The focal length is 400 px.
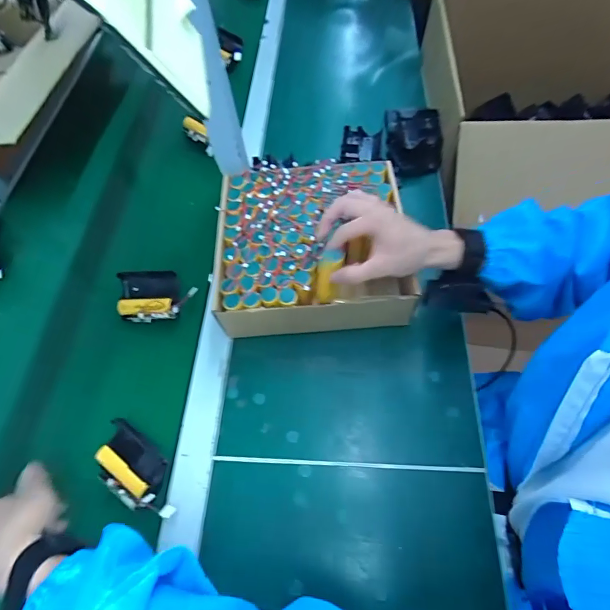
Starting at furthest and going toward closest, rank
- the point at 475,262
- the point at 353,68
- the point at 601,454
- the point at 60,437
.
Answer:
the point at 60,437 > the point at 353,68 > the point at 475,262 > the point at 601,454

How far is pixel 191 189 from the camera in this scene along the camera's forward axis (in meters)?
0.767

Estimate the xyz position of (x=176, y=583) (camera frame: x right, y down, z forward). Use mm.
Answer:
(-92, 201, 284)

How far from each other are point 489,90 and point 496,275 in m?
0.666

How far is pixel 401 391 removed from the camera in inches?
18.62

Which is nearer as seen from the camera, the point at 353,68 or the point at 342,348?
the point at 342,348

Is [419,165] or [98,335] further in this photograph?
[98,335]

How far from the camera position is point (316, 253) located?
0.487 metres

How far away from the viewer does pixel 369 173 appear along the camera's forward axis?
54.4cm

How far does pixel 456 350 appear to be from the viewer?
48.7 cm

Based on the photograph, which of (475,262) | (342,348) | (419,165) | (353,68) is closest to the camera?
(475,262)

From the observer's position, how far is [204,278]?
94.1 cm

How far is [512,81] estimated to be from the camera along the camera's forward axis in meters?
0.854

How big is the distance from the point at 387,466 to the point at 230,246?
1.041 ft

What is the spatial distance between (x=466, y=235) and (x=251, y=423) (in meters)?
0.320

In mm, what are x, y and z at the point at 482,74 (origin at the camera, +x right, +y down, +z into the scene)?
(379, -492, 846)

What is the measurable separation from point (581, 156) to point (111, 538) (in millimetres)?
717

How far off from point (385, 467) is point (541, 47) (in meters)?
0.871

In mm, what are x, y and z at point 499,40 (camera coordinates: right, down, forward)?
(382, -518, 776)

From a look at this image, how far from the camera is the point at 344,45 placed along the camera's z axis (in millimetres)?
850

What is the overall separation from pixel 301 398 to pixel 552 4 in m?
0.842

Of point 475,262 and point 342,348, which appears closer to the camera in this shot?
point 475,262

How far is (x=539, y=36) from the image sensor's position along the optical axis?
777mm
